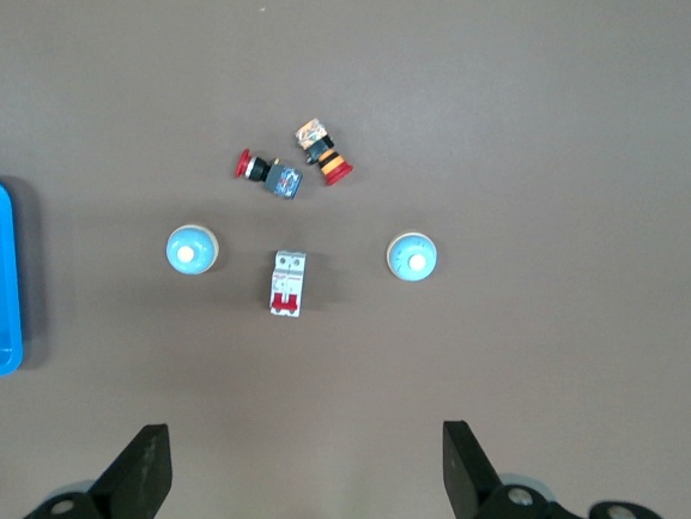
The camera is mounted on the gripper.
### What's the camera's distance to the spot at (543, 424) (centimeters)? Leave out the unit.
67.8

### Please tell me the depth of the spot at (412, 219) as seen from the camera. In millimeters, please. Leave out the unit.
607

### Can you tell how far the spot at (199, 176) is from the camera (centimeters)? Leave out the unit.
58.4

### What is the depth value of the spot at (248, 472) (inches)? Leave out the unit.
26.7

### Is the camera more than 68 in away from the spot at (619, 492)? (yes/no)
No

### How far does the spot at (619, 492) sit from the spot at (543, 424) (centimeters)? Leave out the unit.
17.4

